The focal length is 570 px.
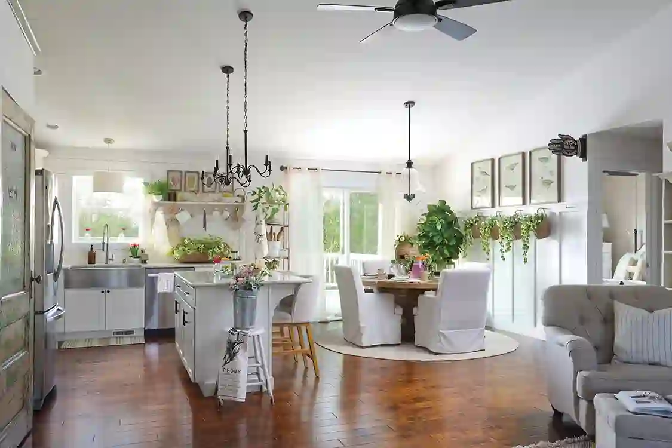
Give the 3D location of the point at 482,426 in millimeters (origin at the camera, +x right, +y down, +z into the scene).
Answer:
(952, 1314, 3688)

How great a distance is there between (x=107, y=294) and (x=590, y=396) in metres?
5.42

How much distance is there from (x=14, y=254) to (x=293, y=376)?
8.31 ft

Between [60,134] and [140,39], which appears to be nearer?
[140,39]

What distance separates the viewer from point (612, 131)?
19.2 feet

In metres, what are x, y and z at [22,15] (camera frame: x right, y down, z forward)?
(-1.93, -1.29, 3.51)

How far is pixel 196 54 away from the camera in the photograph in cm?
513

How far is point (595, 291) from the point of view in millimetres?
3975

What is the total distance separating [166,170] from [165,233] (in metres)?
0.84

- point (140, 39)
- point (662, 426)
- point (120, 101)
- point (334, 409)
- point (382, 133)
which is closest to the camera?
point (662, 426)

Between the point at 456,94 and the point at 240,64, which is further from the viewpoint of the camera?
the point at 456,94

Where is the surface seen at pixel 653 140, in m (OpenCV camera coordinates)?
(3.53, -0.93, 6.32)

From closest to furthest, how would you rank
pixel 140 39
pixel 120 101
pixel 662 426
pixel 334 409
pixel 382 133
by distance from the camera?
1. pixel 662 426
2. pixel 334 409
3. pixel 140 39
4. pixel 120 101
5. pixel 382 133

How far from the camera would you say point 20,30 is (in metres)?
3.60

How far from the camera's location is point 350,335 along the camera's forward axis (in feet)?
21.1

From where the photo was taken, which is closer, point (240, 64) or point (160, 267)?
point (240, 64)

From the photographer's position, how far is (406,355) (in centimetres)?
586

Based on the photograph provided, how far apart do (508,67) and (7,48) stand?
4.46 m

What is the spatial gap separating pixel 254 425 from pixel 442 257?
15.2 ft

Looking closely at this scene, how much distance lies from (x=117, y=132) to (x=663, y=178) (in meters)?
5.91

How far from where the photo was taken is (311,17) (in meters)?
4.67

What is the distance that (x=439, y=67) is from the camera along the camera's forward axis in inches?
223

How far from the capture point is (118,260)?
736 cm
